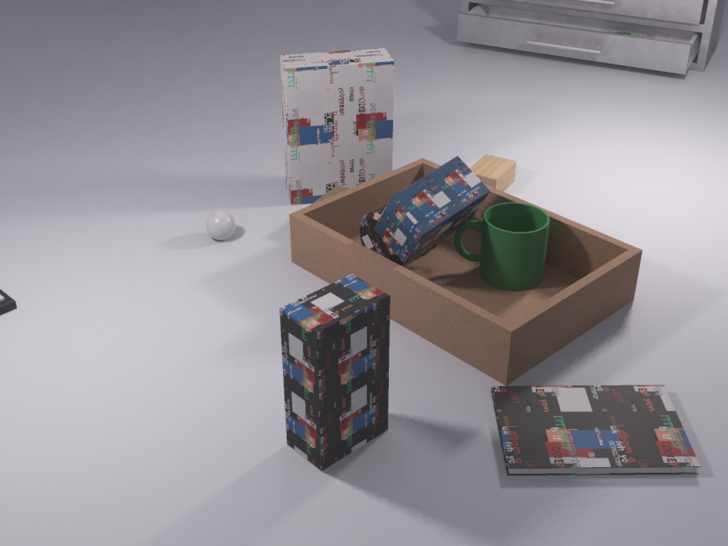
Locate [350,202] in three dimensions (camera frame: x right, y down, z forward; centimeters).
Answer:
(-1.9, -9.8, 134.4)

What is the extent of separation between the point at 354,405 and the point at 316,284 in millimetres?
337

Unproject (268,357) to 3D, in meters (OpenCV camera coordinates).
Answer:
(-0.113, 0.100, 1.137)

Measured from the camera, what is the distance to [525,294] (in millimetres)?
1248

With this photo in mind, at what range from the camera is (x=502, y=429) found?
1010 mm

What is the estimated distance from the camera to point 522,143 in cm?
166.6

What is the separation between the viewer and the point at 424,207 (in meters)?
1.197

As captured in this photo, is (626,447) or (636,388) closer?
(626,447)

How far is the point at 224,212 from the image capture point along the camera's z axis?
136.2 cm

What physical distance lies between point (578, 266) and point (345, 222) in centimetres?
32.7

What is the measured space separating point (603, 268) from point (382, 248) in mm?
295

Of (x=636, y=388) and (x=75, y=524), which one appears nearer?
(x=75, y=524)

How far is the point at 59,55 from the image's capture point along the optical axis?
2.068 m

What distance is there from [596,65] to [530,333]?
3.610 feet

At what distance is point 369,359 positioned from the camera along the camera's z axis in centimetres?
95.3

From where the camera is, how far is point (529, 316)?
1.076m

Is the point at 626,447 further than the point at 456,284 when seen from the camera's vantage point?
No
